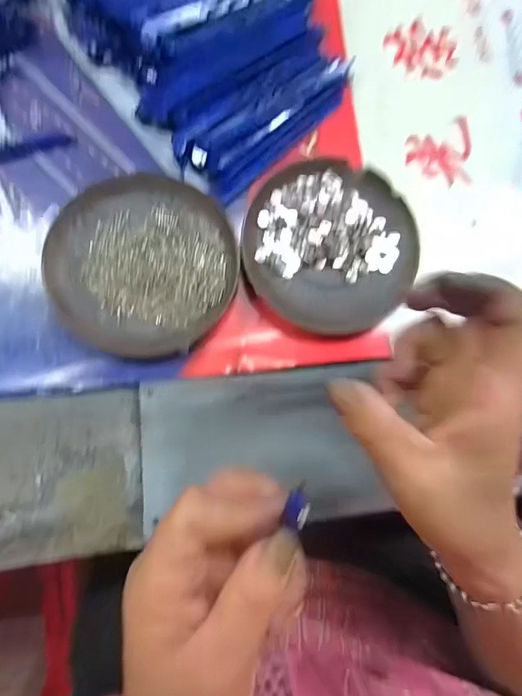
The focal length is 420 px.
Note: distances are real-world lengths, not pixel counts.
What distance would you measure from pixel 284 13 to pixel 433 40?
11.5 cm

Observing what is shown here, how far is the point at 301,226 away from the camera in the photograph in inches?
10.88

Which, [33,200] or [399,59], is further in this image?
[399,59]

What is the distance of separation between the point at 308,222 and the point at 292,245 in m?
0.019

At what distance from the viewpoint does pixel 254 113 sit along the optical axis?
0.287 metres

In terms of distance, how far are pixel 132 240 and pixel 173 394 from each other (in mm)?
103

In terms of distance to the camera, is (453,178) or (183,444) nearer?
(183,444)

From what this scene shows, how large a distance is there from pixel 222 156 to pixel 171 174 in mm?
38

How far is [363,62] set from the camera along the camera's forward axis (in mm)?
308

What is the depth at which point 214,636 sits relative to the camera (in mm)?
159

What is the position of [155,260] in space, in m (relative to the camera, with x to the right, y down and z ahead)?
(-0.068, -0.056, 0.273)

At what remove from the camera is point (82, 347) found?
0.263 meters

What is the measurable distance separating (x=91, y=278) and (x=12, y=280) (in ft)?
0.178

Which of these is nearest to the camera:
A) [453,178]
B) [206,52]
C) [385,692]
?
[385,692]

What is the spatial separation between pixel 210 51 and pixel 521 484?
1.157 feet

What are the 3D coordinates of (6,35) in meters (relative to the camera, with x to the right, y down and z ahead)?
(-0.168, -0.206, 0.278)

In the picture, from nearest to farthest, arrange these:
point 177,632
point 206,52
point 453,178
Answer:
point 177,632
point 206,52
point 453,178

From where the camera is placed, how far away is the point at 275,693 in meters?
0.237

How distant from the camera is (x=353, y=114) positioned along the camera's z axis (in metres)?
0.304

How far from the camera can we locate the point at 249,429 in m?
0.266

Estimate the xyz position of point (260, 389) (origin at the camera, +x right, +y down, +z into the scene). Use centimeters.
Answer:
(-0.1, 2.7, 26.8)

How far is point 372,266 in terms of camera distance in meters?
0.283

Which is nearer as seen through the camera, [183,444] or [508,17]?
[183,444]
